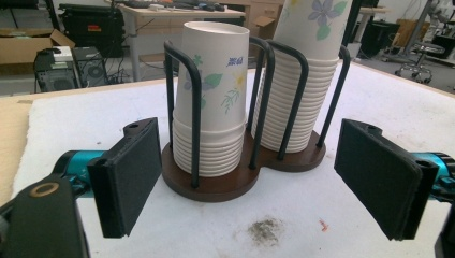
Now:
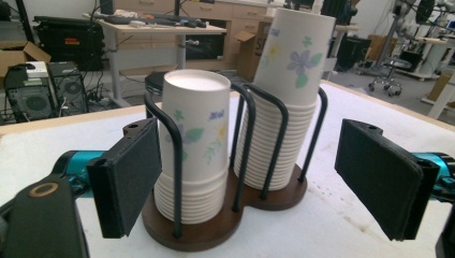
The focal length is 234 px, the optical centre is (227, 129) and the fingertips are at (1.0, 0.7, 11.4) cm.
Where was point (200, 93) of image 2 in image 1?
[219, 35]
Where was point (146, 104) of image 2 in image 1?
[166, 48]
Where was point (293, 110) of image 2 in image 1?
[313, 64]
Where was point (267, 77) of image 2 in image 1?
[287, 31]
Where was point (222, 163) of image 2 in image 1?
[240, 116]
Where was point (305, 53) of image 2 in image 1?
[328, 1]
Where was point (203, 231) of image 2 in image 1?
[220, 184]
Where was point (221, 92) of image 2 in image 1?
[240, 37]
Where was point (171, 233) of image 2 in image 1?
[188, 184]
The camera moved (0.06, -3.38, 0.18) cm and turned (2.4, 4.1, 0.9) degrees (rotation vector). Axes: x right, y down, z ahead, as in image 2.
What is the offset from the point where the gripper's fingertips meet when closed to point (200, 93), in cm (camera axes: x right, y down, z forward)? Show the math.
Match in image 1: (219, 35)
Lens distortion: small
Without the rotation = (219, 35) rotated by (-2.4, -4.1, -0.9) degrees = (201, 46)
Shift in y = 46 - 93 = -47 px
Pixels from centre = 46 - 129 = -83 px
Depth = (focal length * move down - pixels from centre * move ahead) / shift = (234 * (-3.38) - (-83) * 0.18) / (-47) = (-790.92 - (-14.94)) / (-47) = -775.98 / (-47) = 16.5 cm
Right of the camera = (x - centre x) * depth / focal length = (200 - 227) * 16.5 / 234 = -1.9 cm
Down from the camera = (y - centre y) * depth / focal length = (93 - 129) * 16.5 / 234 = -2.5 cm
Offset = (right, down, depth) - fingertips = (-1.9, -2.5, 16.5) - (1.0, 0.7, 11.4) = (-2.9, -3.2, 5.1) cm
Would closing now pinch that exact spot? no
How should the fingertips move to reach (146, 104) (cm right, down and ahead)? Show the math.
Match in image 1: (166, 48)
Lens distortion: small
Without the rotation = (166, 48) rotated by (-2.4, -4.1, -0.9) degrees = (147, 58)
Shift in y = 58 - 104 = -46 px
Pixels from centre = 58 - 129 = -71 px
Depth = (focal length * move down - pixels from centre * move ahead) / shift = (234 * (-3.38) - (-71) * 0.18) / (-46) = (-790.92 - (-12.78)) / (-46) = -778.14 / (-46) = 16.9 cm
Right of the camera = (x - centre x) * depth / focal length = (146 - 227) * 16.9 / 234 = -5.8 cm
Down from the camera = (y - centre y) * depth / focal length = (104 - 129) * 16.9 / 234 = -1.8 cm
Offset = (right, down, depth) - fingertips = (-5.8, -1.8, 16.9) - (1.0, 0.7, 11.4) = (-6.8, -2.5, 5.5) cm
Would closing now pinch that exact spot? no
